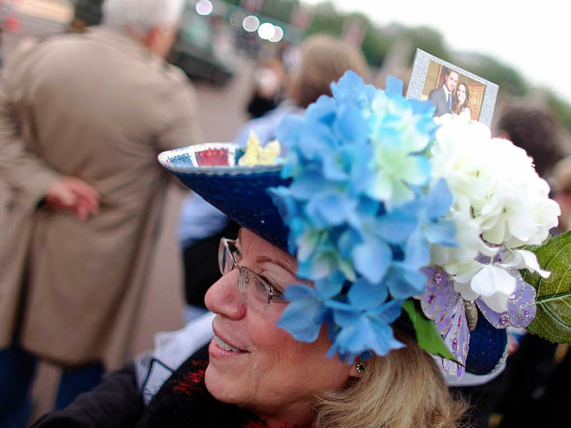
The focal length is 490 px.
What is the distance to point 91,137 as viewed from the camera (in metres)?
2.31

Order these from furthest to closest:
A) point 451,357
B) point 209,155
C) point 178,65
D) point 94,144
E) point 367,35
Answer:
point 367,35, point 178,65, point 94,144, point 209,155, point 451,357

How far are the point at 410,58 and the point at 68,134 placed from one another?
26.1 meters

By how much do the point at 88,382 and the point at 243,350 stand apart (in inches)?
70.9

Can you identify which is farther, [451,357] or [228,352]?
[228,352]

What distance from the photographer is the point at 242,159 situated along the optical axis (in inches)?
63.6

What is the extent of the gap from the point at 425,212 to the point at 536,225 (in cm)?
34

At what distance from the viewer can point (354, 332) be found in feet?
3.05

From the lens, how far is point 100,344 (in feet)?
8.93

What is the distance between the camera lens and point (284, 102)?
330cm

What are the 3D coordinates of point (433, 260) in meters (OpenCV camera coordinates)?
(0.31, 0.10, 1.02)

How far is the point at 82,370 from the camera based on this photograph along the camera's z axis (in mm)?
2748

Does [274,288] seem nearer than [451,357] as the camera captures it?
No

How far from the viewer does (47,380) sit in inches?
130

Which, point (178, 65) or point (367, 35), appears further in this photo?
point (367, 35)

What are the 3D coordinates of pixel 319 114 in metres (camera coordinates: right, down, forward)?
(0.06, -0.19, 0.94)

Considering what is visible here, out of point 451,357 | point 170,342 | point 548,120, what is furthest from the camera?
point 548,120

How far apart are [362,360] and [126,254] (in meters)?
1.72

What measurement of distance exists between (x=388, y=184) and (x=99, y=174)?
1907 millimetres

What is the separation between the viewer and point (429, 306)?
1.07 metres

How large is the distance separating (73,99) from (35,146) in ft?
1.19

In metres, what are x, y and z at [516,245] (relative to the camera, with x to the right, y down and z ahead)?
(0.54, 0.07, 1.14)

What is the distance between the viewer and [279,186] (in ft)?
3.39
